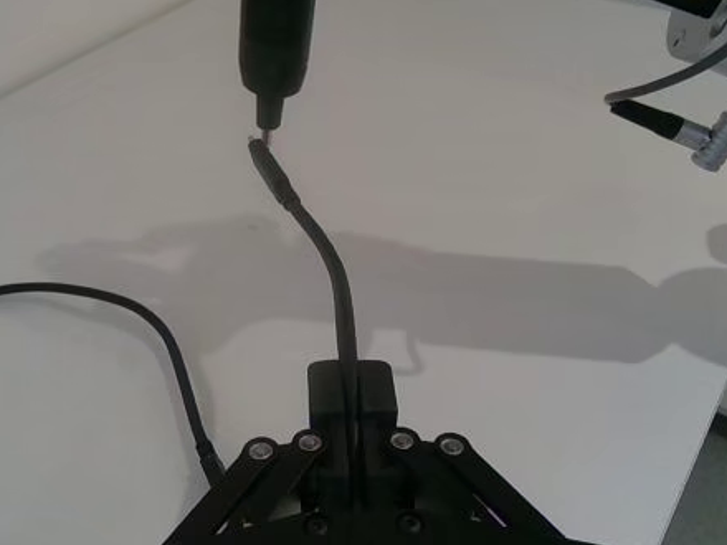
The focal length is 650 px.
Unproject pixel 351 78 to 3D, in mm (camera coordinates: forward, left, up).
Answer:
(515, 10, 150)

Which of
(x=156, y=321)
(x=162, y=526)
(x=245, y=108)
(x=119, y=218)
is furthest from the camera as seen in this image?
(x=245, y=108)

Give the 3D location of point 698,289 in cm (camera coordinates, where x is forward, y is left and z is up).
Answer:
(32.6, -16.3, -0.9)

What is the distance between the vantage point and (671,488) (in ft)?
0.802

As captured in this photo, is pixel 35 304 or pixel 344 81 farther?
pixel 344 81

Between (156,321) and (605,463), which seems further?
(156,321)

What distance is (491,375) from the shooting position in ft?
0.941

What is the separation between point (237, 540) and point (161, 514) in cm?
15.4

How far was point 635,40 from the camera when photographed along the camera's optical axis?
564mm

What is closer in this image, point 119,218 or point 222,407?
point 222,407

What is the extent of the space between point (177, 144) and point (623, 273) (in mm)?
293

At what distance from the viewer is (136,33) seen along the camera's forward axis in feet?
1.941

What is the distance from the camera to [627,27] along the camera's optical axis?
58.9 centimetres

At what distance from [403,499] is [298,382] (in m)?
0.152

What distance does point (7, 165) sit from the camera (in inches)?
16.71

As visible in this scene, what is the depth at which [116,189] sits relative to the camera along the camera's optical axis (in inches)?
15.89

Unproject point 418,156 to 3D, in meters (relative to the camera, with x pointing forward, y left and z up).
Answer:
(0.424, -0.035, 0.074)

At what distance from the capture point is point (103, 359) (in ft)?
0.978

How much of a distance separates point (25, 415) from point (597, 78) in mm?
448

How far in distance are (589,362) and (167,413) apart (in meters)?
0.186

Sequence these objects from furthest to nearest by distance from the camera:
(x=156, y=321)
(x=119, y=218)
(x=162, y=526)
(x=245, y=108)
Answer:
(x=245, y=108) → (x=119, y=218) → (x=156, y=321) → (x=162, y=526)

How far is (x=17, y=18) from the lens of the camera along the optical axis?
0.485 metres

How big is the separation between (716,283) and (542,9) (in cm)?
38.7
